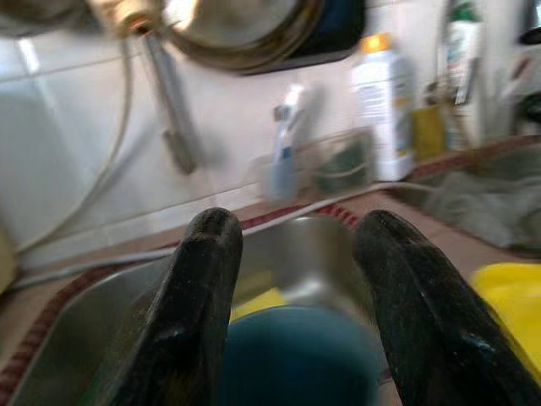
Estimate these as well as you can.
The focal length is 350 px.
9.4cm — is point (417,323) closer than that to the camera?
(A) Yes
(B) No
A
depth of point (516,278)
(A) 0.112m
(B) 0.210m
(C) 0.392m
B
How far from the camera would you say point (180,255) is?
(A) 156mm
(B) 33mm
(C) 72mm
C
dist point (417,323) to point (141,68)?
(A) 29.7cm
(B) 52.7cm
B
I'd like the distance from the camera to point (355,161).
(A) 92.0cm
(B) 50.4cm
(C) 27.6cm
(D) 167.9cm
B
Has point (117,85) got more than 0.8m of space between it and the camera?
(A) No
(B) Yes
A
